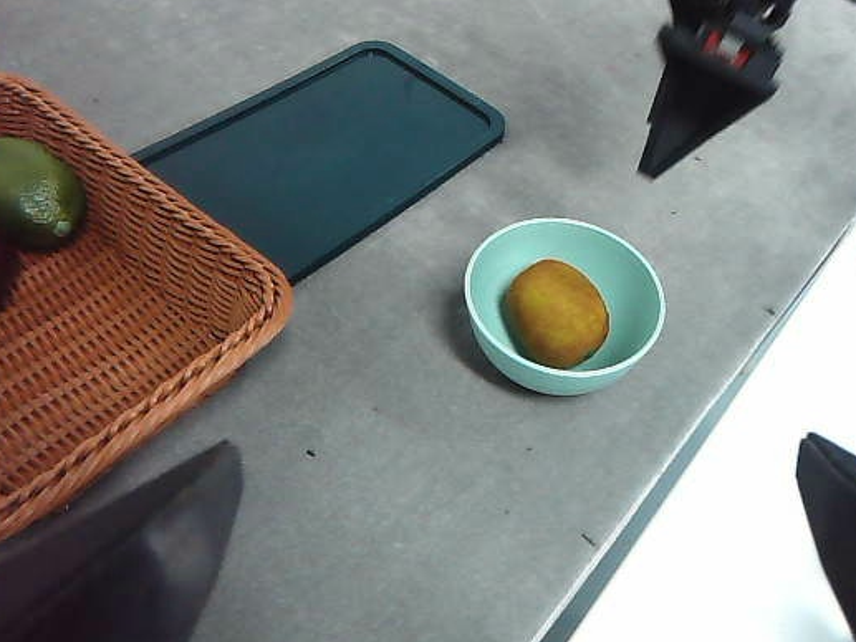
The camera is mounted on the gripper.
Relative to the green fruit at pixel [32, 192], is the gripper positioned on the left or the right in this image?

right

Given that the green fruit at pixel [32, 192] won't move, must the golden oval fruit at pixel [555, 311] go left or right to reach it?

left

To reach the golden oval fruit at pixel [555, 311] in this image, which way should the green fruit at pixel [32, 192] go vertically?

down

